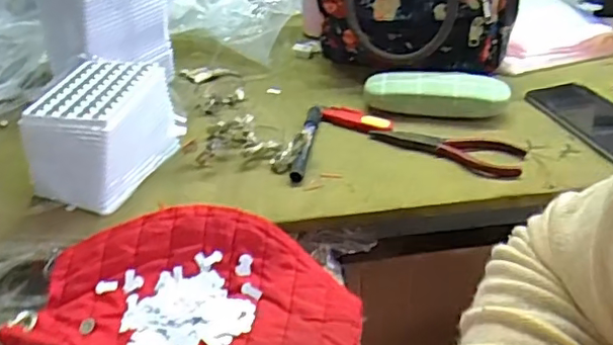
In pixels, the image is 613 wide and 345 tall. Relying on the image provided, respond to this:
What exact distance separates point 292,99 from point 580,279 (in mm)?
462

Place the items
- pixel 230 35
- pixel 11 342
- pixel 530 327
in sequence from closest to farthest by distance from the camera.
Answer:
pixel 530 327
pixel 11 342
pixel 230 35

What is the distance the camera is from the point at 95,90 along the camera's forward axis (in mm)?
568

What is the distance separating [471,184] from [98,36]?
0.46 metres

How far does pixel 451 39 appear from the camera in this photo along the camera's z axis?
0.71 metres

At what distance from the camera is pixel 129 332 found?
48.9 cm

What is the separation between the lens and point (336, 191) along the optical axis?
22.85 inches

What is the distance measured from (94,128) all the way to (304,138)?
0.21 metres

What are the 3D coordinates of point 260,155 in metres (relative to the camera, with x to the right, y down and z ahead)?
(-0.049, -0.019, 0.623)

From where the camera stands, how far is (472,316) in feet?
1.20

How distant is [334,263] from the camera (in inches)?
22.23

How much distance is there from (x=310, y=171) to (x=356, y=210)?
0.237ft

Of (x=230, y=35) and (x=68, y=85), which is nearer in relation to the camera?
(x=68, y=85)

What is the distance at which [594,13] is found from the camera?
943 mm

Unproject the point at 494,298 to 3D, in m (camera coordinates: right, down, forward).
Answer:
(0.109, 0.072, 0.363)

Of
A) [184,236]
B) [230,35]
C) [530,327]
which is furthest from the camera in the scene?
[230,35]

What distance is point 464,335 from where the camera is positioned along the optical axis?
14.57 inches

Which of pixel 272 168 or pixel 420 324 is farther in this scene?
pixel 420 324

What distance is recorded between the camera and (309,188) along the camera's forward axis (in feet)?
1.92

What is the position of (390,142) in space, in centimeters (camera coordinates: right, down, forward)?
(8.9, -3.3, 63.6)

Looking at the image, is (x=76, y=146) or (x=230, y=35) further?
(x=230, y=35)

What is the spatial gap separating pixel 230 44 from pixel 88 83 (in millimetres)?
309

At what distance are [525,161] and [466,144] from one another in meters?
0.06
